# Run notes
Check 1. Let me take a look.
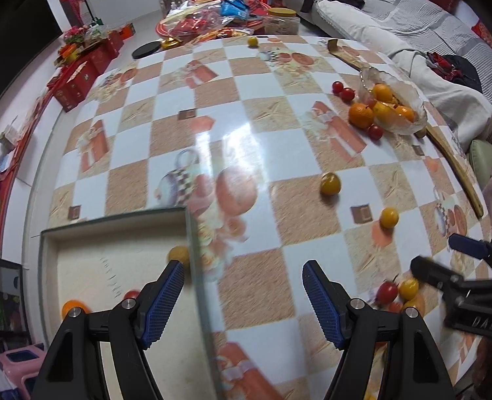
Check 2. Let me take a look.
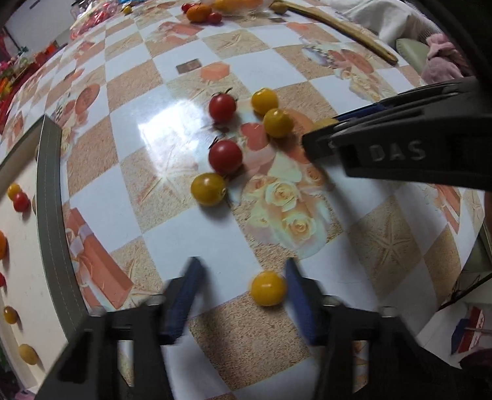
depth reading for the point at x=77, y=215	128 mm.
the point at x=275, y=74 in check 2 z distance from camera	169 mm.
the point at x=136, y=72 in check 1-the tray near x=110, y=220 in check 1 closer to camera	The tray near x=110, y=220 in check 1.
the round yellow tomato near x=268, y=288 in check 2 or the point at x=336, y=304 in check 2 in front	The point at x=336, y=304 in check 2.
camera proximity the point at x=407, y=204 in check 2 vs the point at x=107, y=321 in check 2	The point at x=107, y=321 in check 2.
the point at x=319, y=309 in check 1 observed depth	83 mm.
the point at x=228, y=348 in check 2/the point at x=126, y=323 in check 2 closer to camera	The point at x=126, y=323 in check 2.
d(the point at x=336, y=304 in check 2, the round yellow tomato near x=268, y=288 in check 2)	42 mm.
